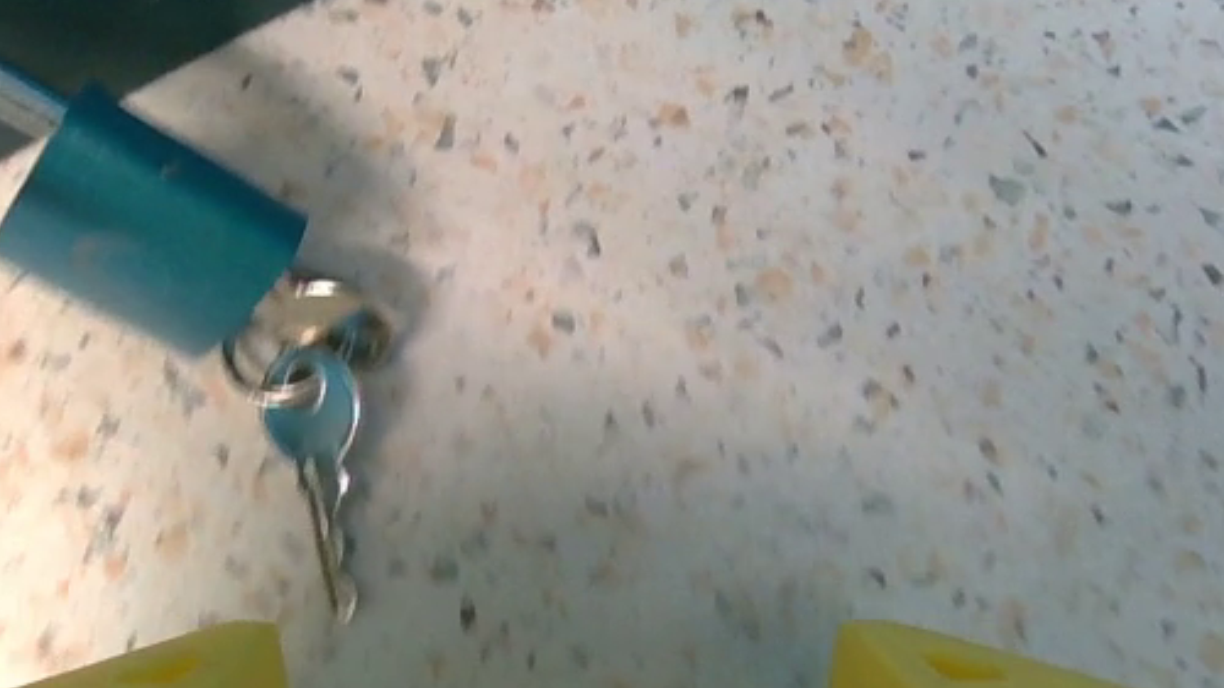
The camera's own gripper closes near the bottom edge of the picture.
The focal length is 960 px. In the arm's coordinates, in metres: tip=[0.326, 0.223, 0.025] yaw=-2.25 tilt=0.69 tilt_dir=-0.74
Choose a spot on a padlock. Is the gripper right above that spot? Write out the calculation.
Padlock: at (143, 243)
Spot straight below the gripper: (549, 654)
Offset right in the picture ≈ -0.040 m
Offset up in the picture ≈ 0.041 m
Picture right, in the arm's axes = (cos(yaw), sin(yaw)) = (cos(-2.25), sin(-2.25)) = (-0.628, -0.778)
Picture up, in the arm's axes = (-sin(yaw), cos(yaw)) = (0.778, -0.628)
Move = offset right · picture right + offset up · picture up = -0.040 · (-0.628, -0.778) + 0.041 · (0.778, -0.628) = (0.057, 0.005) m
Target = tip + move = (0.326, 0.223) + (0.057, 0.005) = (0.383, 0.228) m
Distance to move = √(0.057² + 0.005²) = 0.057 m
Lined up (within 0.02 m)? 0.057 ≥ 0.02, so no
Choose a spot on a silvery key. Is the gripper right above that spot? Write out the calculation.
Silvery key: at (321, 424)
Spot straight below the gripper: (549, 654)
Offset right in the picture ≈ -0.026 m
Offset up in the picture ≈ 0.025 m
Picture right, in the arm's axes = (cos(yaw), sin(yaw)) = (cos(-2.25), sin(-2.25)) = (-0.628, -0.778)
Picture up, in the arm's axes = (-sin(yaw), cos(yaw)) = (0.778, -0.628)
Move = offset right · picture right + offset up · picture up = -0.026 · (-0.628, -0.778) + 0.025 · (0.778, -0.628) = (0.036, 0.005) m
Target = tip + move = (0.326, 0.223) + (0.036, 0.005) = (0.362, 0.228) m
Distance to move = √(0.036² + 0.005²) = 0.036 m
Lined up (within 0.02 m)? 0.036 ≥ 0.02, so no
